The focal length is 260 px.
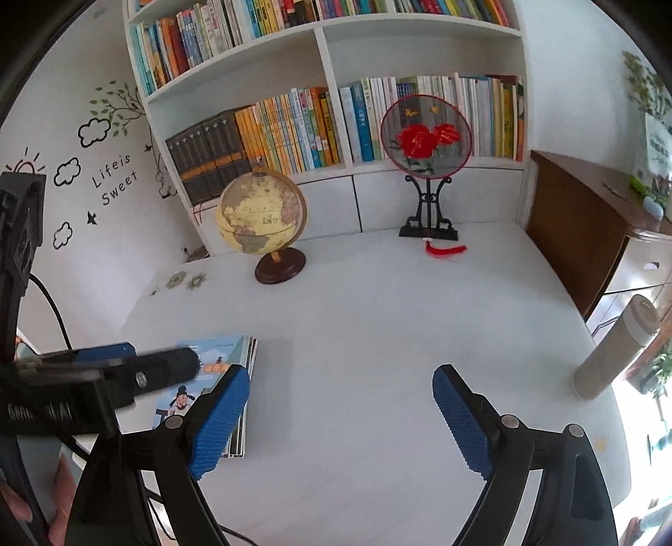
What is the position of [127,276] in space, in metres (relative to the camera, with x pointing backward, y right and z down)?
(-1.347, -1.466, -0.146)

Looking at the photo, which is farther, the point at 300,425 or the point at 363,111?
the point at 363,111

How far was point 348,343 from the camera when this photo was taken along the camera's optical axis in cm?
45.7

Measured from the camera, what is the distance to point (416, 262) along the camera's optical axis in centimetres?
57.8

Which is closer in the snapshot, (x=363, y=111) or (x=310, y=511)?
(x=310, y=511)

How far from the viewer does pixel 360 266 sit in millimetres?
601

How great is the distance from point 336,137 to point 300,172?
0.13m

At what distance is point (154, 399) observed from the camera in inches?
16.61

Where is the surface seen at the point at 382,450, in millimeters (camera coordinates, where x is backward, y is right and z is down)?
(-314, 61, 214)

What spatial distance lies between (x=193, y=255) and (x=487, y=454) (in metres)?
2.33

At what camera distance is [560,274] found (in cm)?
45.8

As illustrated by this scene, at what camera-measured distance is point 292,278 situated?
61.7 centimetres

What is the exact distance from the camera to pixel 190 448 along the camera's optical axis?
0.07m

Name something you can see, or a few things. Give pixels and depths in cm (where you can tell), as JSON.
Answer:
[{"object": "bookshelf", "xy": [331, 139], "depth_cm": 56.8}, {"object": "brown cabinet", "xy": [576, 227]}, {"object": "pale cylindrical bottle", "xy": [613, 348]}]

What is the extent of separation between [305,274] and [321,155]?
1.034 feet

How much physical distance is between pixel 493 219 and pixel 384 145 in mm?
385

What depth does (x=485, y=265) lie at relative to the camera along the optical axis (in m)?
0.53

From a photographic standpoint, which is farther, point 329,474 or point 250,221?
point 250,221
